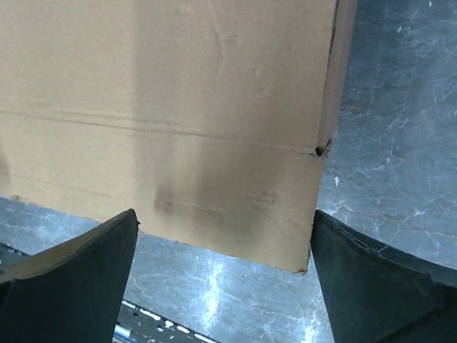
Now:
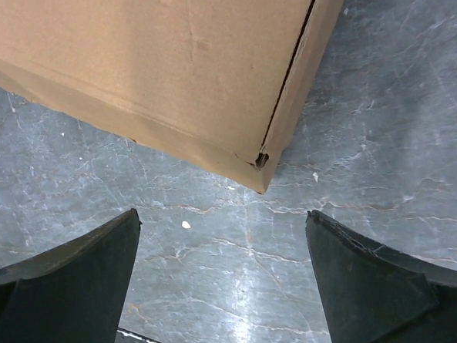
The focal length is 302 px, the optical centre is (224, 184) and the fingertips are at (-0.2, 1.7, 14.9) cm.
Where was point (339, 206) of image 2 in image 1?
[353, 211]
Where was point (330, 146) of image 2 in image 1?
[357, 154]
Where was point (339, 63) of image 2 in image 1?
[382, 78]
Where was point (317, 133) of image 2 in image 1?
[347, 141]
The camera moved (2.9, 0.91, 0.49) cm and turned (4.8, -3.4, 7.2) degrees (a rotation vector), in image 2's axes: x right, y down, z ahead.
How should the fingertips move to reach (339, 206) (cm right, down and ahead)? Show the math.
Same point in image 1: (353, 211)
Lens distortion: small
Without the rotation = (353, 211) rotated by (-4.8, 3.4, -7.2) degrees = (380, 220)
Parallax in x = 380 - 339 = 41 px
Pixels from centre = 380 - 224 = 156 px
Depth = (focal length * move right - pixels from centre * move ahead) / parallax = (302 * 2.9 - 156 * 0.49) / 41 = (875.8 - 76.44) / 41 = 799.36 / 41 = 19.5 cm
Right of the camera = (x - centre x) * depth / focal length = (339 - 224) * 19.5 / 302 = 7.4 cm
Down from the camera = (y - centre y) * depth / focal length = (206 - 184) * 19.5 / 302 = 1.4 cm
Offset = (right, down, depth) - fingertips = (7.4, 1.4, 19.5) - (-0.2, 1.7, 14.9) = (7.6, -0.3, 4.6) cm
Between the fingers? no
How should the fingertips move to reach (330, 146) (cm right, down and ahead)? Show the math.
Same point in image 1: (357, 154)
Lens distortion: small
Without the rotation = (357, 154) rotated by (-4.8, 3.4, -7.2) degrees = (375, 161)
Parallax in x = 375 - 330 = 45 px
Pixels from centre = 375 - 224 = 151 px
Depth = (focal length * move right - pixels from centre * move ahead) / parallax = (302 * 2.9 - 151 * 0.49) / 45 = (875.8 - 73.99) / 45 = 801.81 / 45 = 17.8 cm
Right of the camera = (x - centre x) * depth / focal length = (330 - 224) * 17.8 / 302 = 6.2 cm
Down from the camera = (y - centre y) * depth / focal length = (146 - 184) * 17.8 / 302 = -2.2 cm
Offset = (right, down, depth) - fingertips = (6.2, -2.2, 17.8) - (-0.2, 1.7, 14.9) = (6.4, -3.9, 2.9) cm
Between the fingers? no
